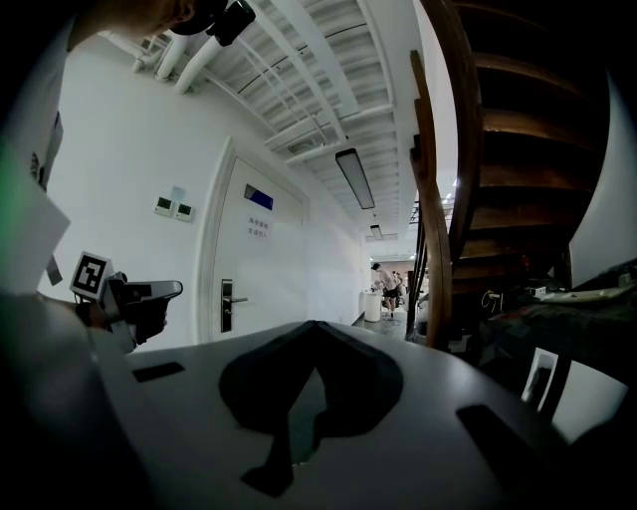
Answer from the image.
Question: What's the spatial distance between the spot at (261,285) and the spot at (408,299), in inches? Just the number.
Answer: 105.4

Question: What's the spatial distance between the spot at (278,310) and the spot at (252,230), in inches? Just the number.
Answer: 27.1

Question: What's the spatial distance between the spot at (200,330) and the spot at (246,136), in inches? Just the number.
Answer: 54.6

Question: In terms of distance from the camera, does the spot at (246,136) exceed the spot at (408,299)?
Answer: no

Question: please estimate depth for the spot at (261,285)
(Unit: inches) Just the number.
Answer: 42.2

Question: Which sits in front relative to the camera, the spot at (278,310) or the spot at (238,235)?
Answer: spot at (238,235)

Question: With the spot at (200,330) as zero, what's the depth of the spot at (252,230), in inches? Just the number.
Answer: 15.3

